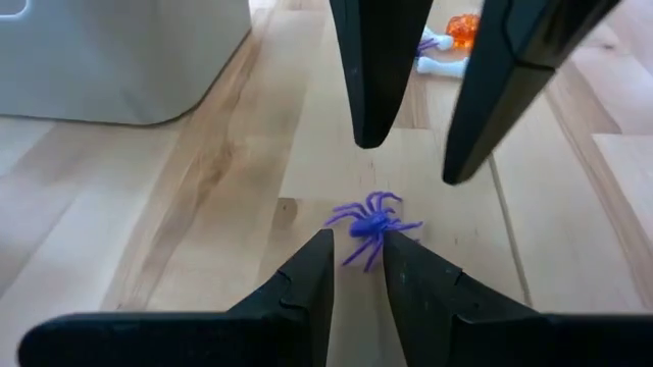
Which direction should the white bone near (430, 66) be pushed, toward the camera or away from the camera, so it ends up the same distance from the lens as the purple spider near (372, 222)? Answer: toward the camera
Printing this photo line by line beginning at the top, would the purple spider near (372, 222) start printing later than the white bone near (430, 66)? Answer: yes
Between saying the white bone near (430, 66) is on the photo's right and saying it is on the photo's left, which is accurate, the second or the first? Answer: the first
